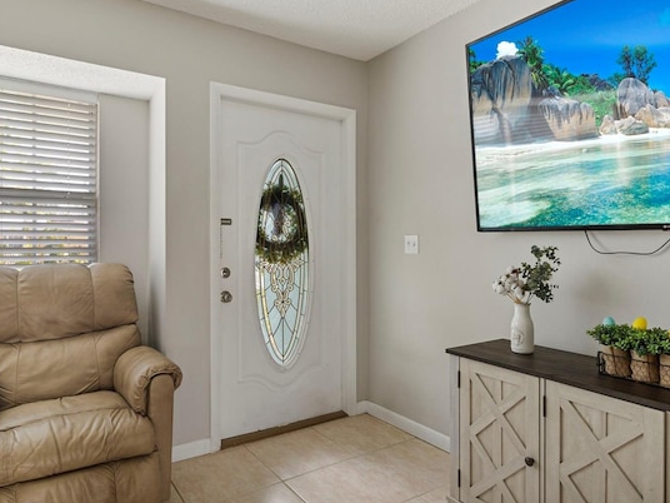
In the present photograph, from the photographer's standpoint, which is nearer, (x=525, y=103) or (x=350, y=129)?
(x=525, y=103)

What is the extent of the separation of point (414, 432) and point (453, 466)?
870 mm

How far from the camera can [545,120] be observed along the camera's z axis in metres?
2.21

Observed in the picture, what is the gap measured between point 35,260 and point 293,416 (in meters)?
1.85

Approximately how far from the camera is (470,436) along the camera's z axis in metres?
2.07

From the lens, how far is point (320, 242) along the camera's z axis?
327cm

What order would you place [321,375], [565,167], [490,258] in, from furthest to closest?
[321,375] → [490,258] → [565,167]

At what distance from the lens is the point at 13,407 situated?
2.13m

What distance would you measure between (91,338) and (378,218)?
1.94m

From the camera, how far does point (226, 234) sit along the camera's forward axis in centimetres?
288

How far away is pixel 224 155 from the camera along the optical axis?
2862 millimetres

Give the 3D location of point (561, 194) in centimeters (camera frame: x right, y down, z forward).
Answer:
(104, -26, 216)

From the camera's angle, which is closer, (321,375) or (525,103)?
(525,103)

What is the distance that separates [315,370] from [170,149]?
1.73 m

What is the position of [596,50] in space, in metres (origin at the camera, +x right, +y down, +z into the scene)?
(1.11, -0.85, 2.00)

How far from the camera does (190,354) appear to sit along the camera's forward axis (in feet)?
8.80

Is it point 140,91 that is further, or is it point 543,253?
point 140,91

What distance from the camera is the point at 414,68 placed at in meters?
3.01

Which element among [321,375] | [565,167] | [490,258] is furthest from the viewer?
[321,375]

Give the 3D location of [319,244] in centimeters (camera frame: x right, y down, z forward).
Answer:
(-11, -5, 326)

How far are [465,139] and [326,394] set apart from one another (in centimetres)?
193

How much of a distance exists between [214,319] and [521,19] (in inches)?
90.4

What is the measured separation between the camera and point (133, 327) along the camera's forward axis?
252cm
